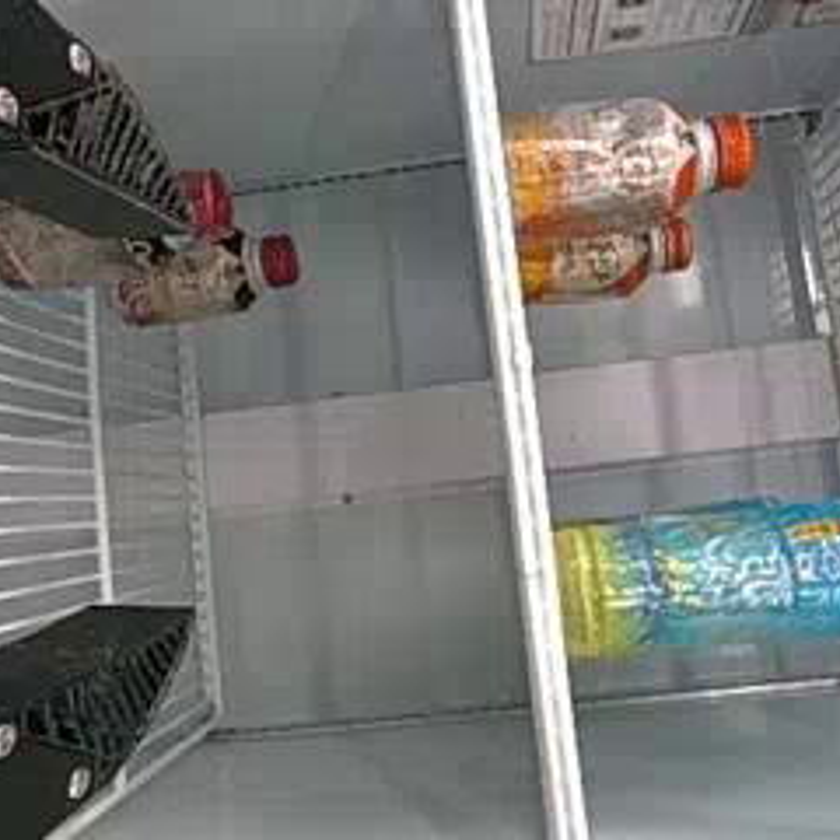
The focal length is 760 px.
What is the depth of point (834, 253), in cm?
63.3
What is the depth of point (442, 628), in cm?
65.6
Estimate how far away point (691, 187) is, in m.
0.387
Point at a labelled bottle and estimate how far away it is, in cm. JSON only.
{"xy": [610, 162], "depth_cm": 37.4}
